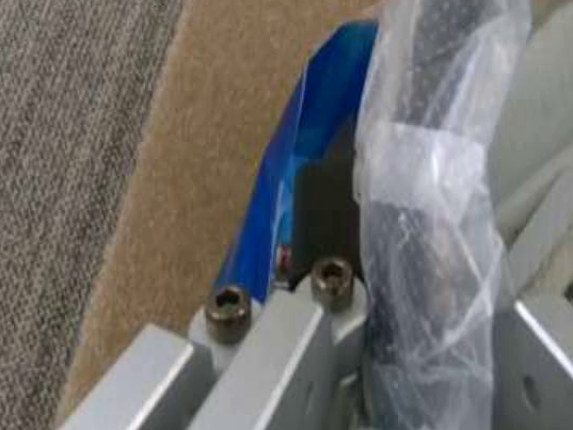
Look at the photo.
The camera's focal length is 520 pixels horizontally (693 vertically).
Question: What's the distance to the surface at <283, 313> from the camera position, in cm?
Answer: It's 9.2 cm away.

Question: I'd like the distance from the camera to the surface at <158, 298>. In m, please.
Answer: Somewhere near 0.364 m.

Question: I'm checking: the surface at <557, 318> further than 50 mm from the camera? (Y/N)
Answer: Y

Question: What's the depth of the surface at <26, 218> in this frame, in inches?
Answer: Depth: 14.4 in.

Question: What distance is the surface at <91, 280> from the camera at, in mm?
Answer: Depth: 366 mm.

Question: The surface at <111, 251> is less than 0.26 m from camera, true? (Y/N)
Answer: N

